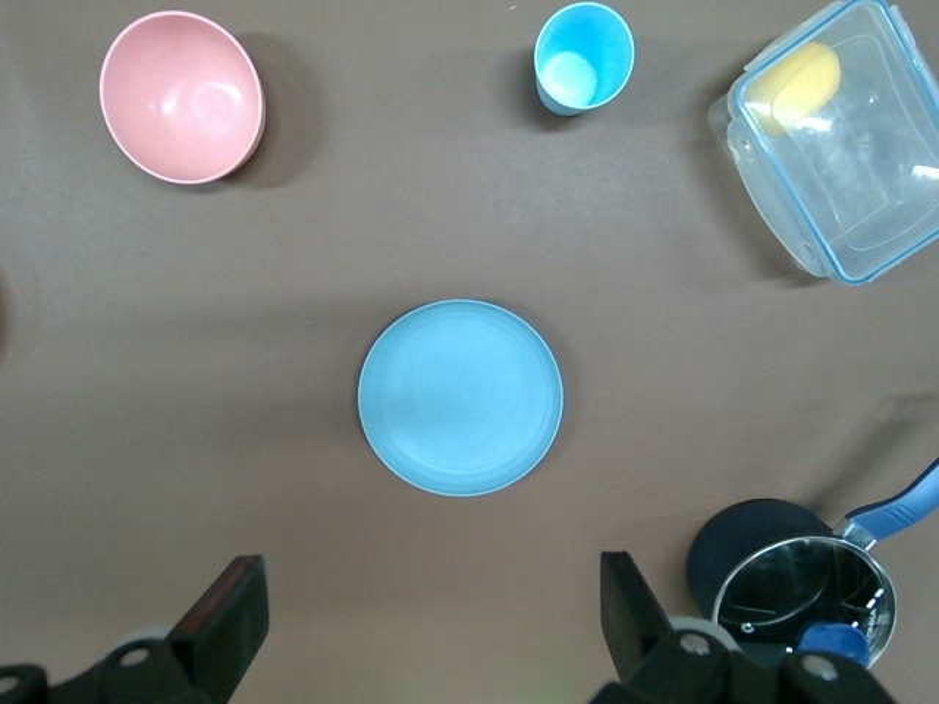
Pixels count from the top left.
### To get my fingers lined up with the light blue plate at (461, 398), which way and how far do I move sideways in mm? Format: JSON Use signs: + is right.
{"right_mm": 3}

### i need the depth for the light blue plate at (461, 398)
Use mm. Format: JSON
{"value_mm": 574}

